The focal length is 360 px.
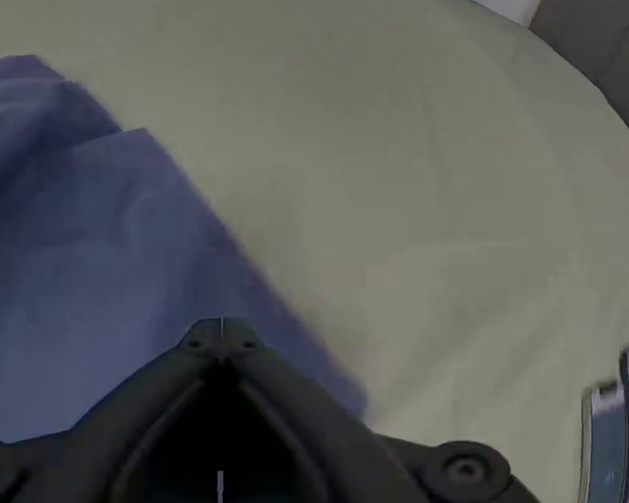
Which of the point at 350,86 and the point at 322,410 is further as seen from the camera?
the point at 350,86

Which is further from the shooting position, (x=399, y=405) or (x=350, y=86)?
(x=350, y=86)

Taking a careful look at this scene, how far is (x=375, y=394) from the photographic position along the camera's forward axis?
17.3 centimetres

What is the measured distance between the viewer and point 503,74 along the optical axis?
0.43 m

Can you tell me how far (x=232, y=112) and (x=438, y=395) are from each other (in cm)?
21.8

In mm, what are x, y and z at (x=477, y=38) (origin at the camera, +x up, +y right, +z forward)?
(324, 291, 491)

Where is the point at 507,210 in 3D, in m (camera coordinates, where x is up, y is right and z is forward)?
(0.024, 0.158, 0.271)

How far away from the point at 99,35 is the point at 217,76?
12.1 centimetres

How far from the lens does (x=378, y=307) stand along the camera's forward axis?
19.5cm

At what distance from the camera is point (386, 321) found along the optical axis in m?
0.19

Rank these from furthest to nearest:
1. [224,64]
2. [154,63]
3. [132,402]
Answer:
[224,64], [154,63], [132,402]

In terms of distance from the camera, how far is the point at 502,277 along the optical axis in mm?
235

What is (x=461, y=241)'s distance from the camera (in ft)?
0.78

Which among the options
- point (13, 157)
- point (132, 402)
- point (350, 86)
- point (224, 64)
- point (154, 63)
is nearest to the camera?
point (132, 402)

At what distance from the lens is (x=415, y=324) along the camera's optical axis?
198 millimetres

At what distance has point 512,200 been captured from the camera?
0.916 feet

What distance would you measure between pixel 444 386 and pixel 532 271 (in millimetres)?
123

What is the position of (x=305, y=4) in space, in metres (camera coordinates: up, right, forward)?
(0.296, 0.003, 0.366)

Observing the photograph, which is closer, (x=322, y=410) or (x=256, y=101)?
(x=322, y=410)

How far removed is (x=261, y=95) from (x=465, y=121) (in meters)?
0.20

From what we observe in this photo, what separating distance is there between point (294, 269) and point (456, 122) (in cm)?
23.0

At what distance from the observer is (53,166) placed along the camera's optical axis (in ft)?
0.55

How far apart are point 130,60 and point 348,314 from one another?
9.56 inches
